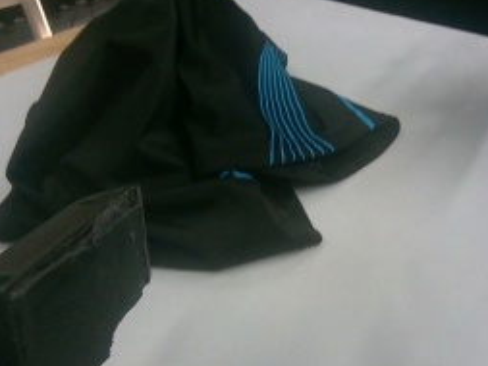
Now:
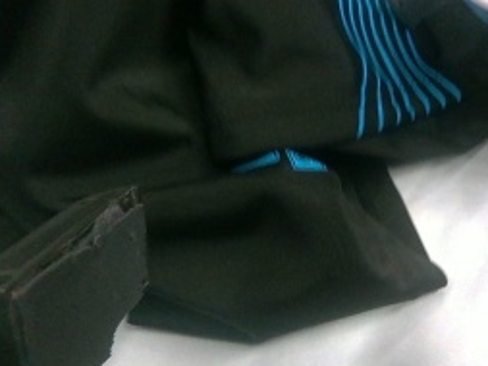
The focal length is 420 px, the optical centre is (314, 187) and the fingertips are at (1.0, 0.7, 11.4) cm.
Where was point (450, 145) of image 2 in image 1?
[331, 176]
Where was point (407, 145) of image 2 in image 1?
[304, 174]
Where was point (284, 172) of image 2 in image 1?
[230, 178]
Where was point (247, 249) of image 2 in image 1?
[212, 218]
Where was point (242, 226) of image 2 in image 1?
[209, 205]
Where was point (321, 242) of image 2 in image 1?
[249, 212]
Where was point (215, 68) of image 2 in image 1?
[195, 132]
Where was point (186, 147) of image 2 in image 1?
[180, 171]
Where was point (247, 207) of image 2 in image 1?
[212, 195]
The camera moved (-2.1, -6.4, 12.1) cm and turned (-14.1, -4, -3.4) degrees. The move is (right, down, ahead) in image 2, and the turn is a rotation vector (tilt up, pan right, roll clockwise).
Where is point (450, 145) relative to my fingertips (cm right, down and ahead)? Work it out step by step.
In image 1: (331, 176)
Lens distortion: small
With the camera's turn undone = (331, 176) rotated by (14.1, 4, 3.4) degrees = (366, 71)
Parallax in x = 366 − 450 = -84 px
Pixels from centre = 366 − 314 = 52 px
Depth = (focal length × move right − pixels from centre × move ahead) / parallax = (420 × (-2.1) − 52 × 12.1) / (-84) = (-882 − 629.2) / (-84) = -1511.2 / (-84) = 18.0 cm
Right of the camera = (x − centre x) × depth / focal length = (450 − 314) × 18.0 / 420 = 5.8 cm
Down from the camera = (y − centre y) × depth / focal length = (145 − 187) × 18.0 / 420 = -1.8 cm
From the fingertips = (right, down, depth) − fingertips = (5.8, -1.8, 18.0) − (1.0, 0.7, 11.4) = (4.8, -2.5, 6.6) cm
Would the fingertips close on that exact spot? no
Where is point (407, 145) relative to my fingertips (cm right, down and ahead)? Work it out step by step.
In image 1: (304, 174)
Lens distortion: small
With the camera's turn undone = (304, 174) rotated by (14.1, 4, 3.4) degrees = (338, 68)
Parallax in y = 68 − 145 = -77 px
Pixels from centre = 68 − 187 = -119 px
Depth = (focal length × move down − pixels from centre × move ahead) / parallax = (420 × (-6.4) − (-119) × 12.1) / (-77) = (-2688 − (-1439.9)) / (-77) = -1248.1 / (-77) = 16.2 cm
Right of the camera = (x − centre x) × depth / focal length = (407 − 314) × 16.2 / 420 = 3.6 cm
Down from the camera = (y − centre y) × depth / focal length = (145 − 187) × 16.2 / 420 = -1.6 cm
From the fingertips = (right, down, depth) − fingertips = (3.6, -1.6, 16.2) − (1.0, 0.7, 11.4) = (2.6, -2.3, 4.8) cm
Would the fingertips close on that exact spot? no
